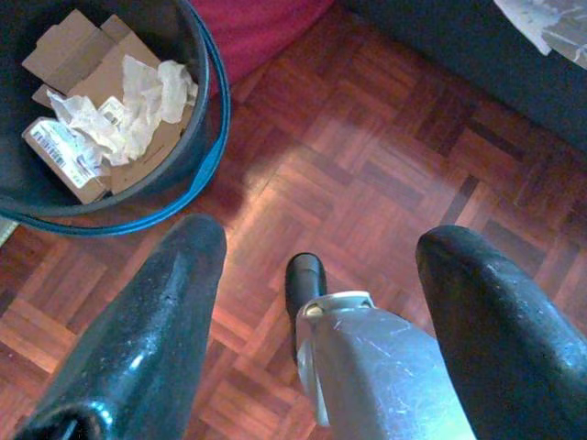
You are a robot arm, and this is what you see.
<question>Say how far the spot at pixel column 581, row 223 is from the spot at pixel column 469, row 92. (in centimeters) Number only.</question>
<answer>31.2</answer>
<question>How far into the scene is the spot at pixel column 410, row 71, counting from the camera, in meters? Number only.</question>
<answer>0.686</answer>
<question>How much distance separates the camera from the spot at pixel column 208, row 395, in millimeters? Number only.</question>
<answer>605</answer>
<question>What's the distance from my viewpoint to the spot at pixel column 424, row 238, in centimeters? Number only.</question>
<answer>9.7</answer>
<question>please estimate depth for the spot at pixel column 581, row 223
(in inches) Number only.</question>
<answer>25.9</answer>
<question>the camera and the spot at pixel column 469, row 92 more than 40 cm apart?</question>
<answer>yep</answer>
